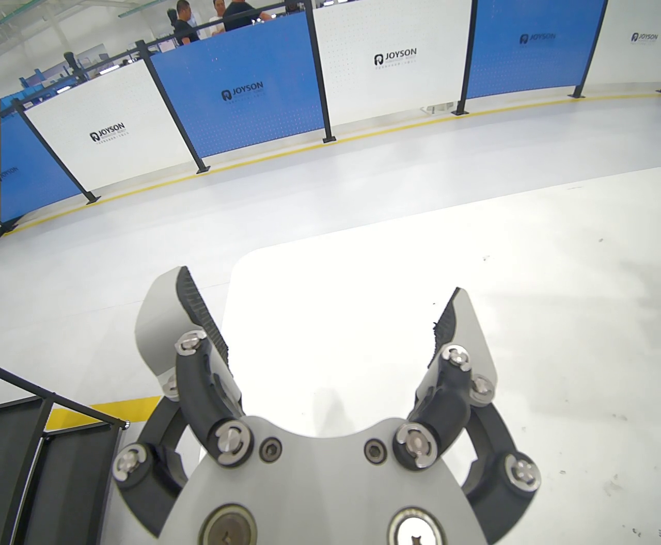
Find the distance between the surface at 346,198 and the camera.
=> 176 centimetres.
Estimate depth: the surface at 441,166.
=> 184 centimetres.
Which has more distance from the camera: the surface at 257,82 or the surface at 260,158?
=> The surface at 260,158.
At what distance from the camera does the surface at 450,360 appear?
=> 8 centimetres.
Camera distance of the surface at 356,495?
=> 5 centimetres.
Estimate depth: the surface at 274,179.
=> 216 centimetres.
